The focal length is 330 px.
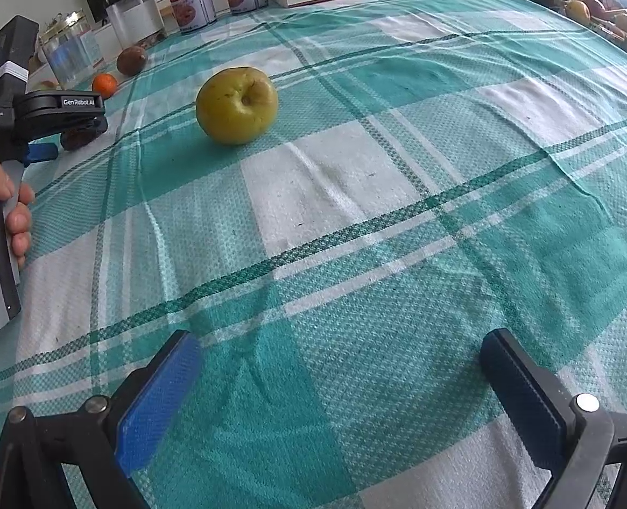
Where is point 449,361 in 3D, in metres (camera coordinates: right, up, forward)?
(0.047, -0.038, 0.105)

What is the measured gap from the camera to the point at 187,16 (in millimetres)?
379

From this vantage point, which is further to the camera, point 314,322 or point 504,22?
point 504,22

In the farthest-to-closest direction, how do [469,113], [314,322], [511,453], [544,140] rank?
1. [469,113]
2. [544,140]
3. [314,322]
4. [511,453]

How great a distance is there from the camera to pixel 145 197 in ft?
0.604

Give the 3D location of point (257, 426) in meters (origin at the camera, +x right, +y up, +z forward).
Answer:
(-0.020, -0.060, 0.104)

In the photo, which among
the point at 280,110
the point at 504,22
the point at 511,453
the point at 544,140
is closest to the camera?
the point at 511,453

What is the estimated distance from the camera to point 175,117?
231 mm

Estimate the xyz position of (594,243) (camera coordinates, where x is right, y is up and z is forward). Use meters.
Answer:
(0.132, 0.003, 0.115)

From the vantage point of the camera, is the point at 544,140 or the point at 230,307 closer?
the point at 230,307

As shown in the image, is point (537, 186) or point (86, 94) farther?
point (86, 94)

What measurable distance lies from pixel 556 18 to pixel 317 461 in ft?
1.904

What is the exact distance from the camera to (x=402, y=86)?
0.207 meters

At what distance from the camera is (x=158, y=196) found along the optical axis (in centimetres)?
18.2

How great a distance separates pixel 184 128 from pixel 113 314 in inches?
5.82

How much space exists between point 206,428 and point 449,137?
0.187 m

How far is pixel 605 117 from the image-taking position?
16.2 centimetres

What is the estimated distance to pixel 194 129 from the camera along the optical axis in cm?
21.7

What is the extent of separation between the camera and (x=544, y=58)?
0.217 m

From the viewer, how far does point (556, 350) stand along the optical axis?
9.6 centimetres

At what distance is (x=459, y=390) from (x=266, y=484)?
0.073 metres

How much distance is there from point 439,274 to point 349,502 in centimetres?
9.1

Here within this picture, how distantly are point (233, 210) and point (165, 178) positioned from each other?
0.066m
